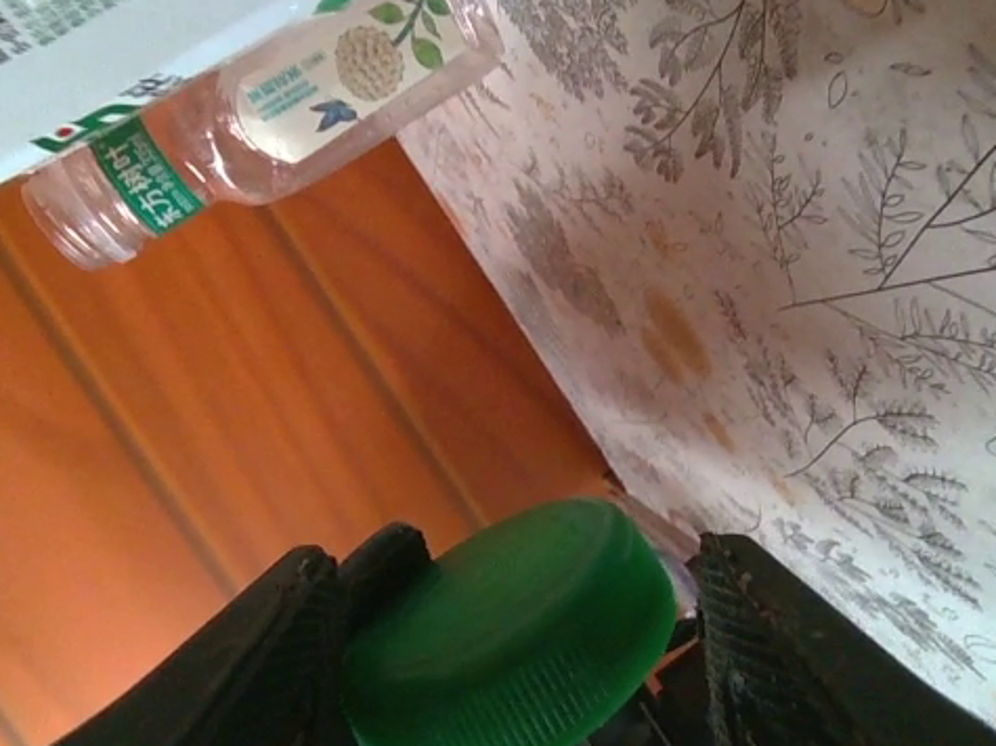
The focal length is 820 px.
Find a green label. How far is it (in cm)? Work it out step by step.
Position in the image: (143, 174)
Edges: (122, 196), (166, 161)
Size in the image = √((166 - 122)² + (196 - 161)²) = 56 px
True size ≈ 1.8 cm
Distance from the camera = focal length · true size / size in the image = 820 · 1.8 / 56 = 26.4 cm
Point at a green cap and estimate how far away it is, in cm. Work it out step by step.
Position in the image: (529, 633)
Edges: (359, 742), (657, 559)
Size in the image = √((657 - 359)² + (742 - 559)²) = 350 px
True size ≈ 4.0 cm
Distance from the camera = focal length · true size / size in the image = 820 · 4.0 / 350 = 9.4 cm
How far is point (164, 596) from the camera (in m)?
0.68
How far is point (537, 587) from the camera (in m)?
0.09
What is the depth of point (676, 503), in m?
0.52
